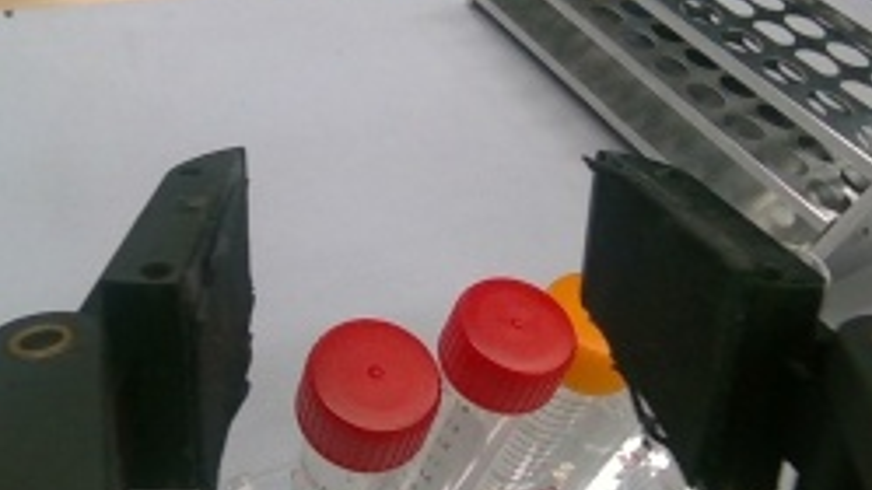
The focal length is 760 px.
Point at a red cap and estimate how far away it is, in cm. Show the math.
Location: (372, 383)
Edge pixels: (344, 467), (391, 327)
Apparent size = sqrt((391 - 344)^2 + (467 - 327)^2) = 148 px
Physical size: about 2.2 cm
Distance = focal length * physical size / apparent size = 760 * 2.2 / 148 = 11.3 cm
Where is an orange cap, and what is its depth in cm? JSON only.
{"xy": [593, 379], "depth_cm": 13.3}
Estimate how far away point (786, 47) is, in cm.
32.9
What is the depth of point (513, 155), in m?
0.364
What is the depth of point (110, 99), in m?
0.344
